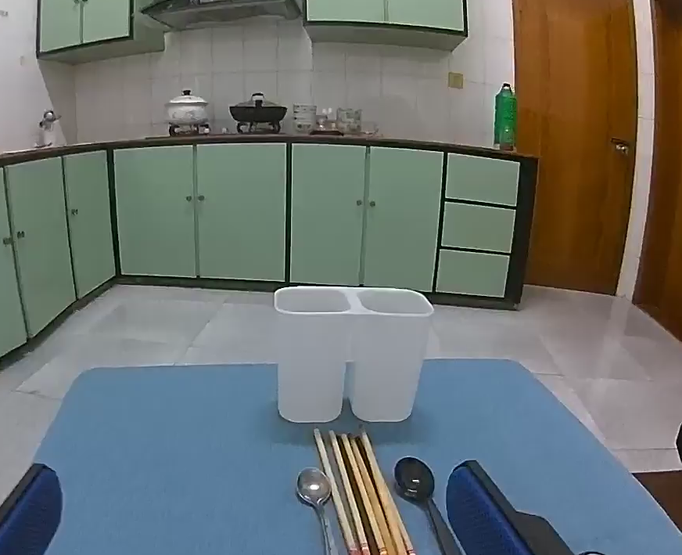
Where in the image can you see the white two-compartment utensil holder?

<352, 354>

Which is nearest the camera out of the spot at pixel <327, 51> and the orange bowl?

No orange bowl in view.

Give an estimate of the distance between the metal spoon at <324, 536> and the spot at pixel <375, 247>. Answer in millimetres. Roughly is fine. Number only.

2020

